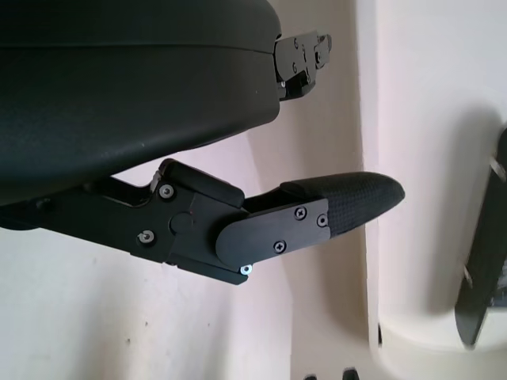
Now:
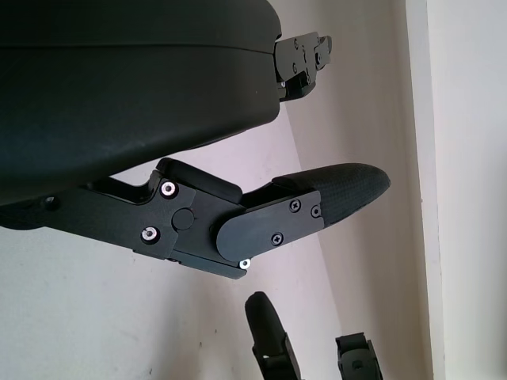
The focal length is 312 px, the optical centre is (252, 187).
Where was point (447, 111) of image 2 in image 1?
[396, 86]
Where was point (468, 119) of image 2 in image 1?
[415, 94]
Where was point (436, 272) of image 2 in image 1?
[378, 239]
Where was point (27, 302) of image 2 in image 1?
out of view
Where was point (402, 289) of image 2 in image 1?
[349, 252]
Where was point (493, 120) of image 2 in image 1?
[439, 97]
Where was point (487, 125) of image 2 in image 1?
[433, 101]
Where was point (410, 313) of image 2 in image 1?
[355, 272]
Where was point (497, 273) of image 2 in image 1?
[430, 237]
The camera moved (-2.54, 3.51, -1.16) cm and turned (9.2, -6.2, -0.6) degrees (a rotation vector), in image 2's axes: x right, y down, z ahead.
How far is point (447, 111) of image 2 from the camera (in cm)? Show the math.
Same point in image 1: (396, 86)
Lens distortion: small
Corrected for the turn = (396, 86) rotated by (-9.2, 6.2, 0.6) degrees = (433, 137)
Parallax in y = 137 - 111 = 26 px
Pixels from centre = 137 - 187 = -50 px
Depth = (focal length × move down - pixels from centre × move ahead) / parallax = (312 × 3.51 - (-50) × (-1.16)) / 26 = (1095.12 - 58) / 26 = 1037.12 / 26 = 39.9 cm
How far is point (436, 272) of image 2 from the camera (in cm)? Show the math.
Same point in image 1: (378, 239)
Lens distortion: small
Corrected for the turn = (378, 239) rotated by (-9.2, 6.2, 0.6) degrees = (425, 298)
Parallax in y = 298 - 272 = 26 px
Pixels from centre = 298 - 187 = 111 px
Depth = (focal length × move down - pixels from centre × move ahead) / parallax = (312 × 3.51 - 111 × (-1.16)) / 26 = (1095.12 - (-128.76)) / 26 = 1223.88 / 26 = 47.1 cm
